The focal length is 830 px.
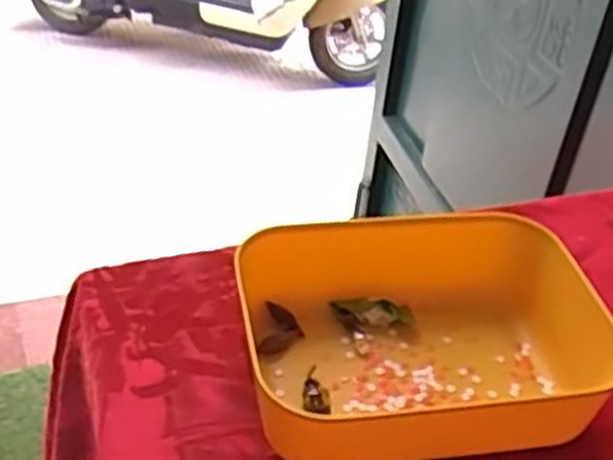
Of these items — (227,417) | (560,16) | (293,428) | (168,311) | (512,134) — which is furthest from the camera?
(512,134)

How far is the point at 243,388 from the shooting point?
450 mm

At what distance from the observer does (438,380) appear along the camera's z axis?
46.6 centimetres

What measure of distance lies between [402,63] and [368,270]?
93.4 cm

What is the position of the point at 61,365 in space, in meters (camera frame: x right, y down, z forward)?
(-0.157, 0.087, 0.523)

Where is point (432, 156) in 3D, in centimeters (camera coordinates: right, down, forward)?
(18.7, -10.8, 123.4)

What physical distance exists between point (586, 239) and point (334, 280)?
207mm

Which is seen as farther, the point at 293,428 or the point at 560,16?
the point at 560,16

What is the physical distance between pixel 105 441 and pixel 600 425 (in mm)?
263

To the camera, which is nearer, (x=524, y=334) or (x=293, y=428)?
(x=293, y=428)

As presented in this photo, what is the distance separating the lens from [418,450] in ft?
1.33

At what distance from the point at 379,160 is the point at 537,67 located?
563 mm

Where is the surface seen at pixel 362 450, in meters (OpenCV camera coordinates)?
(0.027, 0.105, 0.391)

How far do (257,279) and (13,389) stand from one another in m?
1.12

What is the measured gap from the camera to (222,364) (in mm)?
465

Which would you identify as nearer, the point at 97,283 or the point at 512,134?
the point at 97,283

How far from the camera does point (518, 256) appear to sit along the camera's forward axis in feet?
1.62

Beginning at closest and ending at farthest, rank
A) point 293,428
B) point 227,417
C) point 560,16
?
point 293,428 < point 227,417 < point 560,16

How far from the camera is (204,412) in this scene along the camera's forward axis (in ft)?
1.43

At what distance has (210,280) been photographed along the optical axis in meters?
0.52

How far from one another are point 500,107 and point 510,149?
57mm

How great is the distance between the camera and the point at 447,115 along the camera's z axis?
1.20 m

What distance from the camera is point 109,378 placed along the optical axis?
0.45m
